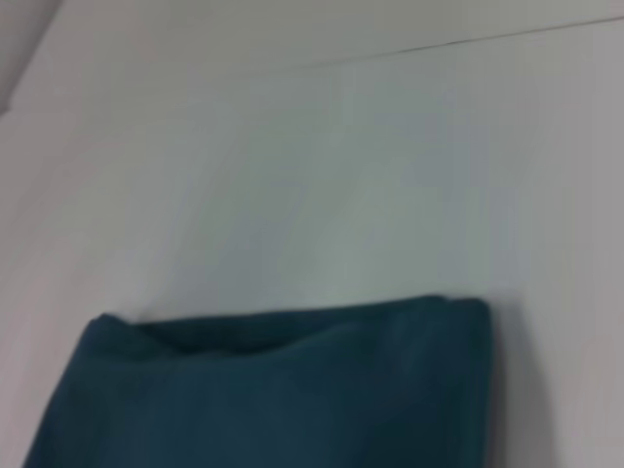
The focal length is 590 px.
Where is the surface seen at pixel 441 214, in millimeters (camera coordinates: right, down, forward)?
(65, -11, 312)

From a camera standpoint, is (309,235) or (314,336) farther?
(309,235)

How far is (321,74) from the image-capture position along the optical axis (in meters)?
0.419

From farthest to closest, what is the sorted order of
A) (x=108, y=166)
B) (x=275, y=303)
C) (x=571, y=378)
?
(x=108, y=166) > (x=275, y=303) > (x=571, y=378)

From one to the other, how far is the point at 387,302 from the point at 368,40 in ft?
0.653

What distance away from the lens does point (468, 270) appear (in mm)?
288

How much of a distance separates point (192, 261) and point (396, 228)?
15.3 centimetres

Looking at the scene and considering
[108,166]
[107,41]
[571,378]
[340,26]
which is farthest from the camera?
[107,41]

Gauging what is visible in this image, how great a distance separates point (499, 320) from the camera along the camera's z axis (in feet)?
0.882

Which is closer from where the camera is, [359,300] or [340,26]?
[359,300]

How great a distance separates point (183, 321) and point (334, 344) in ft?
0.441

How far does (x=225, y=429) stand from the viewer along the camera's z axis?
27.0cm

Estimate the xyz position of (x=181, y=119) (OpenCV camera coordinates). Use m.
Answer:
(-0.113, -0.097, 0.494)

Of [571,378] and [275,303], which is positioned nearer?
[571,378]

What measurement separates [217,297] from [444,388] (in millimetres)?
174

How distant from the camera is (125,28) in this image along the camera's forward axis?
2.085 ft

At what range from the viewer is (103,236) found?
0.477 metres

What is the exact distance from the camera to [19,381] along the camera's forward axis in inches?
17.79

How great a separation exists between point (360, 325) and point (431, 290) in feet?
0.133

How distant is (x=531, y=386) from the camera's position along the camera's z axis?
0.249 meters

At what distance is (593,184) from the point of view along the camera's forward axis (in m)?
0.274

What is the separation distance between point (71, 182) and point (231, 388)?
0.346 metres

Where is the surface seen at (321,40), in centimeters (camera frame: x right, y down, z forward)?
(0.3, -14.4, 43.8)
